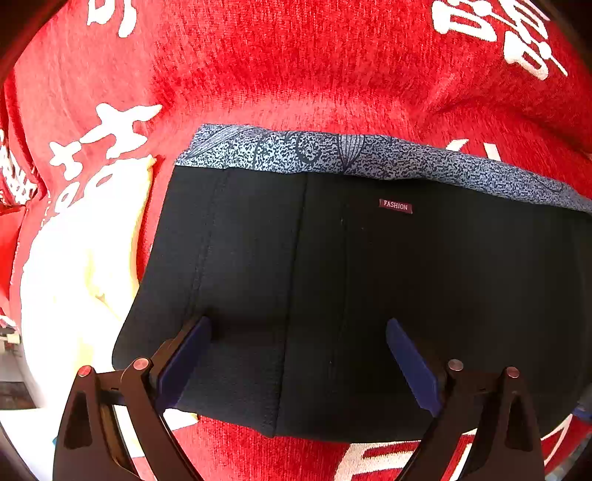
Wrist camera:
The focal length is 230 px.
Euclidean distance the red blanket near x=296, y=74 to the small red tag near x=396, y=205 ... 143 mm
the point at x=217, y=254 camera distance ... 120 mm
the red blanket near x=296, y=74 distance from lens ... 154 mm
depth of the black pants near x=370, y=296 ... 109 mm
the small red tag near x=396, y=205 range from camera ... 124 mm
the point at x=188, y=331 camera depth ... 88 mm
